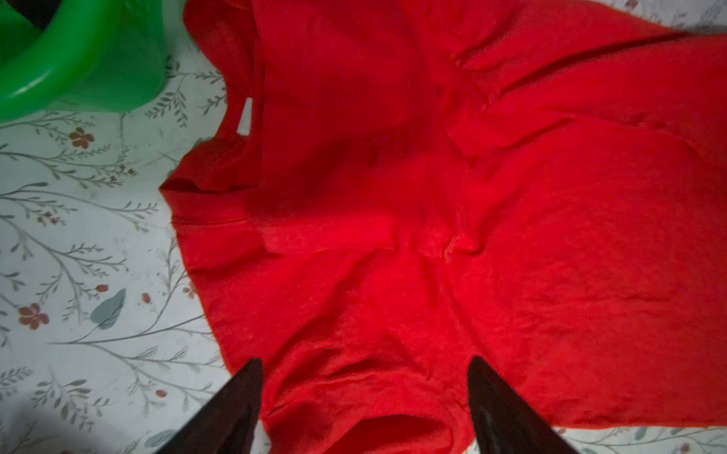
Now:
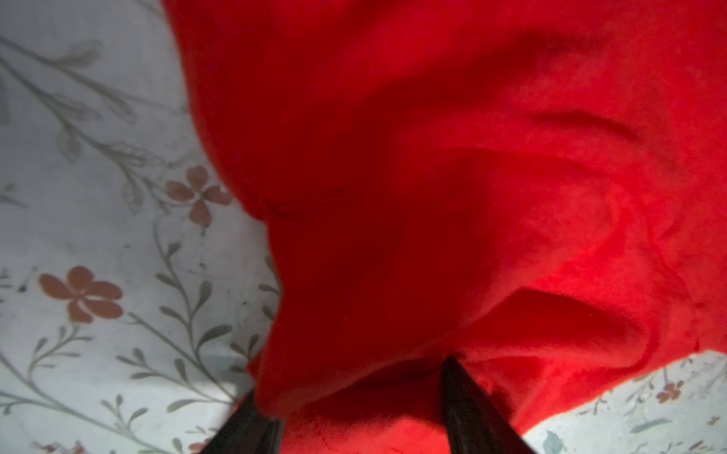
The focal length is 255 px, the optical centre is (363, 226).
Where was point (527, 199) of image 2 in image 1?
[340, 395]
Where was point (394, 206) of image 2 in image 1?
[301, 406]
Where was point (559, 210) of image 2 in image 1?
[352, 396]
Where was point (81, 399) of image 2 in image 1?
out of view
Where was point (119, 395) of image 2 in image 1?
out of view
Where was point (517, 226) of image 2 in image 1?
[338, 406]
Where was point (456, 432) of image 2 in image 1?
on the gripper
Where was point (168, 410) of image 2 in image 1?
out of view
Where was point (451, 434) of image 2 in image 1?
on the gripper
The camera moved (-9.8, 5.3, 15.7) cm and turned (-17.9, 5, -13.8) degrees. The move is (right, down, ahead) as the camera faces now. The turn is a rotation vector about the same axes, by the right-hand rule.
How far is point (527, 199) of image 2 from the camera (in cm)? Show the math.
In image 1: (340, 395)
Lens distortion: small, but non-square pixels can throw off triangulation
Depth ≈ 6.3 cm
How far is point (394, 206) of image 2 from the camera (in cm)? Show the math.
In image 1: (301, 406)
Lens distortion: small, but non-square pixels can throw off triangulation
Depth ≈ 6.6 cm
